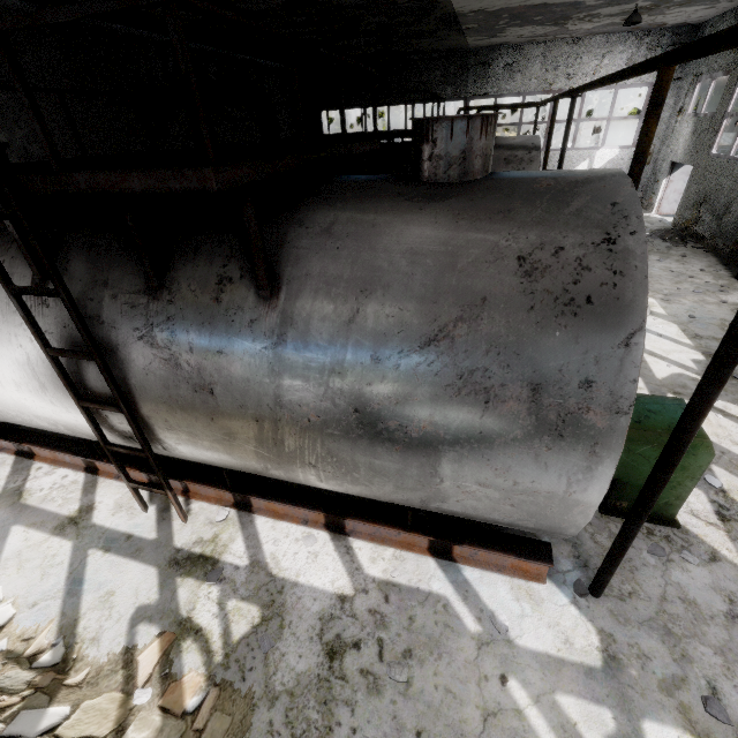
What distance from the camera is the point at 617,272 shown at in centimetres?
237

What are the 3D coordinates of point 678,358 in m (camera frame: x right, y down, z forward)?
(6.12, -0.22, 7.30)

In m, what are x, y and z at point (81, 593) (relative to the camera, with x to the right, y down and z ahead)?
(-3.19, 2.48, 4.09)

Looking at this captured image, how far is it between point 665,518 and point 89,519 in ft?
23.8

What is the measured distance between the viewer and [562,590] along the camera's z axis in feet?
12.6

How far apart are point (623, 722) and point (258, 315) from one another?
4429mm

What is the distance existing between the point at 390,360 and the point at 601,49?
71.4 ft

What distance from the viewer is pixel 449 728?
3023 millimetres

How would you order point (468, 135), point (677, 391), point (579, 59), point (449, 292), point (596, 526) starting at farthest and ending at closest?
point (579, 59) → point (677, 391) → point (596, 526) → point (468, 135) → point (449, 292)

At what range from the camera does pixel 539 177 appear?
3025mm

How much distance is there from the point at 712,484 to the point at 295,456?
5375mm

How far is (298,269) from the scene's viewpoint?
9.61ft

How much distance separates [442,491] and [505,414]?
95 cm

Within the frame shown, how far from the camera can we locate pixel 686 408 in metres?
2.50

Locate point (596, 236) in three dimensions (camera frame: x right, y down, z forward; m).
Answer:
(1.53, -0.89, 2.48)

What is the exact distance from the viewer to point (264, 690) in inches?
130

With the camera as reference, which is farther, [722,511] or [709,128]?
[709,128]

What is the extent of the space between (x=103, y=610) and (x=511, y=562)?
4.39m

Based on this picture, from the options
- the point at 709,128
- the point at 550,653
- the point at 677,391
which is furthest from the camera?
the point at 709,128

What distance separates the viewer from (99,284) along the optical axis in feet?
11.2

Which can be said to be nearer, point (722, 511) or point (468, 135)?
point (468, 135)

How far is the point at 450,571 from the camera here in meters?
4.07

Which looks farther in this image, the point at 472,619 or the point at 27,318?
the point at 472,619
